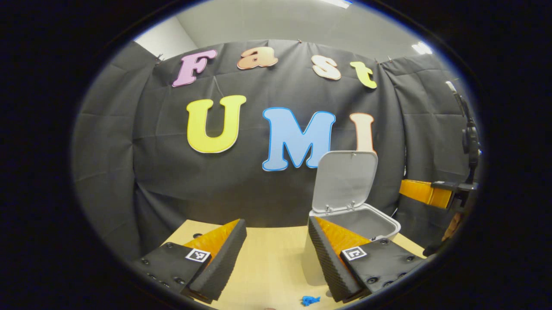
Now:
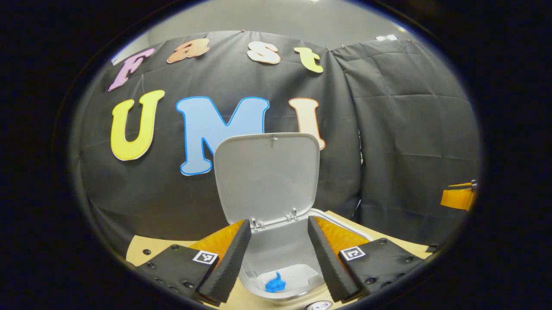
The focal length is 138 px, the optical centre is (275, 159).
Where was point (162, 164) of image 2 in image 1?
[244, 160]
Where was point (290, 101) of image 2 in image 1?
[351, 116]
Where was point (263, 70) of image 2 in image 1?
[328, 86]
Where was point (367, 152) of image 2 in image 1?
[410, 165]
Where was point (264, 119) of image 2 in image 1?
[331, 131]
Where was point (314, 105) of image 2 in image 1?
[370, 120]
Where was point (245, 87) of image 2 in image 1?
[316, 101]
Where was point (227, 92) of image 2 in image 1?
[302, 104]
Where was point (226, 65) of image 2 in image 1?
[297, 79]
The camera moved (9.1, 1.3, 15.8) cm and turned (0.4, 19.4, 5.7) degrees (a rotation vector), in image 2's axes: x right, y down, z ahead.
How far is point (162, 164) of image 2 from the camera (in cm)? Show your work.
Match in image 1: (244, 160)
Lens distortion: too large to triangulate
Estimated depth ~ 41.9 cm
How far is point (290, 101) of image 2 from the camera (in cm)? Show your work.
Match in image 1: (351, 116)
Lens distortion: too large to triangulate
Estimated depth ~ 59.4 cm
